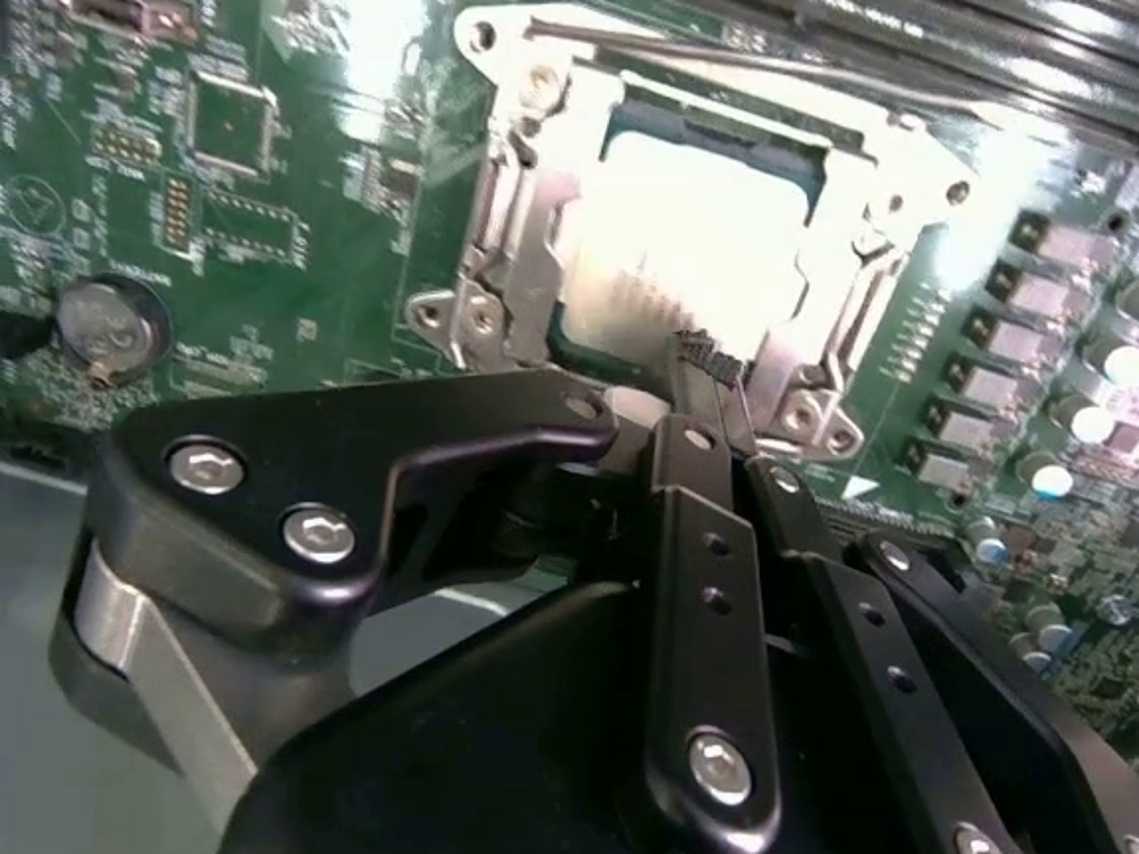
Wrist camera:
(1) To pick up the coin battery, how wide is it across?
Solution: 0.9 inches
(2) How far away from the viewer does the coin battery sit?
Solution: 6.5 inches
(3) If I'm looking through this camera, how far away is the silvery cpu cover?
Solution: 6.0 inches
